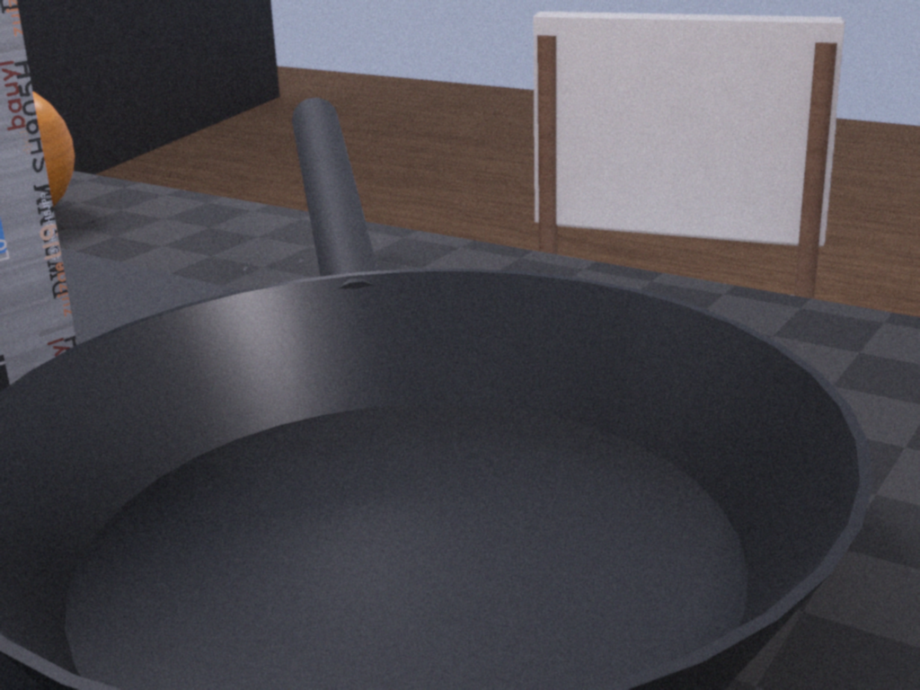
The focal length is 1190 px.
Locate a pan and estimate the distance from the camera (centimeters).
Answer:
[417, 482], 36.9 centimeters

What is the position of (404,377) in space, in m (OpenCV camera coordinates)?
(-0.020, 0.012, 0.421)

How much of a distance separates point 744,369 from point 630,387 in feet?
0.146

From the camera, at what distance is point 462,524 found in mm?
346

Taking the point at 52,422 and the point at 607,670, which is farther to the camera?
the point at 52,422

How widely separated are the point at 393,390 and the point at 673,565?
134mm

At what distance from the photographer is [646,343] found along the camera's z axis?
393 millimetres

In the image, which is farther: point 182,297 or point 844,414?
point 182,297

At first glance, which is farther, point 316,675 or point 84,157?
point 84,157

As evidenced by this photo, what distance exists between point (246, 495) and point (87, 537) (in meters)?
0.048

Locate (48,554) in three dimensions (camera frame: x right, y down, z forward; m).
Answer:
(-0.112, 0.057, 0.323)

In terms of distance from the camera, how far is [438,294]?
0.424m

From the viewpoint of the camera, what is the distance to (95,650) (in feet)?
0.976

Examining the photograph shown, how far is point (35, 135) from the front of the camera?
41.7 cm

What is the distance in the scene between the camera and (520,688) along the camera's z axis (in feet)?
0.916

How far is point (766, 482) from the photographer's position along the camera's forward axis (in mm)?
334

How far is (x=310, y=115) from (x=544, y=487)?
0.830ft

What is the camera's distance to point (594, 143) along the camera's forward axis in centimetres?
171.6
